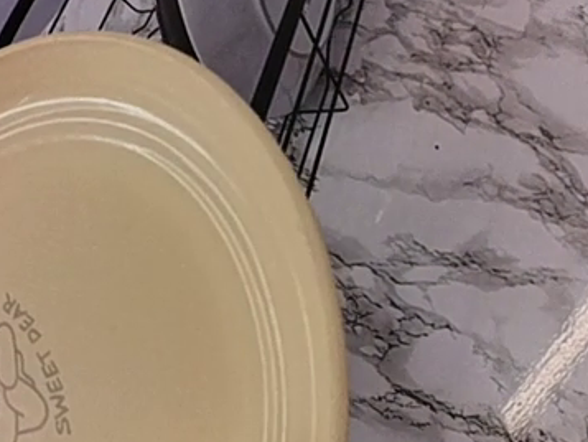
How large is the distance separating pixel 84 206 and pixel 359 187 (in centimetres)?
30.1

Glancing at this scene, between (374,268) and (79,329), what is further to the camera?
(374,268)

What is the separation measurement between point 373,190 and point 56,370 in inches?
12.36

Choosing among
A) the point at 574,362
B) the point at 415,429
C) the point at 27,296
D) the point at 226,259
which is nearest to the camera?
the point at 226,259

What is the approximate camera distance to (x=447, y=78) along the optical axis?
426mm

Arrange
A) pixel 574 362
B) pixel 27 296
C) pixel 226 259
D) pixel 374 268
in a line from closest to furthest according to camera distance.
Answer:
pixel 226 259 → pixel 27 296 → pixel 574 362 → pixel 374 268

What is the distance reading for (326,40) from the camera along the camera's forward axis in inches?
17.97

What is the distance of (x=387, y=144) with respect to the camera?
425 millimetres

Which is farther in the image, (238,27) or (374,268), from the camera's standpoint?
(374,268)

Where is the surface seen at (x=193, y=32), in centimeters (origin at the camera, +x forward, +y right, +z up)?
(32.1, -5.8, 11.2)

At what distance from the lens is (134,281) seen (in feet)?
0.423

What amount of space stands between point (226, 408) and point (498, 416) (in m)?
0.263

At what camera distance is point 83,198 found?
5.48 inches

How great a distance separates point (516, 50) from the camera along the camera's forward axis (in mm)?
408

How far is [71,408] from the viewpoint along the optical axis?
0.126 meters

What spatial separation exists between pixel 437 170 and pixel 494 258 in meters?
0.079

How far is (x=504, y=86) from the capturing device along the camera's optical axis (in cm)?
40.2

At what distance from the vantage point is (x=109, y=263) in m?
0.133

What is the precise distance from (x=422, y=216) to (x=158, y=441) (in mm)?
304

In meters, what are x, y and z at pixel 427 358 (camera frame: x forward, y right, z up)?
(0.351, 0.086, -0.087)

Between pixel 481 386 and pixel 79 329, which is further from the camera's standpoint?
pixel 481 386

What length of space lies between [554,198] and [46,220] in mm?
322

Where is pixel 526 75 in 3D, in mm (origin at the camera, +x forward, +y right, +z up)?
(397, 176, 111)
